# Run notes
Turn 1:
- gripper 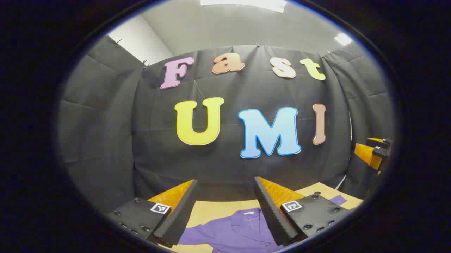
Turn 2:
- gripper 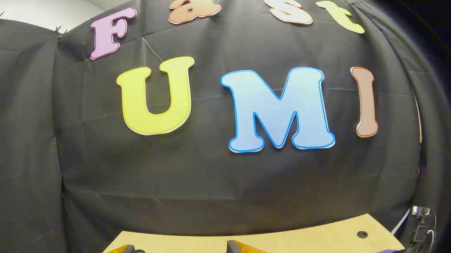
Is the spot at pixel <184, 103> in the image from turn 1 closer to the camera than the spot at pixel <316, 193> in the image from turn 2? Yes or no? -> no
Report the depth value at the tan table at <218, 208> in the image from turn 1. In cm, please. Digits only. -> 55.1
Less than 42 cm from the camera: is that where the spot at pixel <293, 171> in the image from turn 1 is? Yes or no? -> no
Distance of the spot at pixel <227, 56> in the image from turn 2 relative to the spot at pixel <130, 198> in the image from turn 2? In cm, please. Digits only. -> 80.9
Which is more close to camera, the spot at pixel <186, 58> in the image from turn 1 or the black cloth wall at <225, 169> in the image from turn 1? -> black cloth wall at <225, 169> in the image from turn 1
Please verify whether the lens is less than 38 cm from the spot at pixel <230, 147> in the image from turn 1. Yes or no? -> no
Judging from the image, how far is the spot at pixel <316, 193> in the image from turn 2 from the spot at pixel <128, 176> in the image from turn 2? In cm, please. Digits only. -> 80.2
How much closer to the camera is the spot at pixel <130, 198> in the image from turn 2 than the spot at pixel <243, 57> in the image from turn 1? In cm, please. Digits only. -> 11.7
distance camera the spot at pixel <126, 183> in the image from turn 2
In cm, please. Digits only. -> 69.0
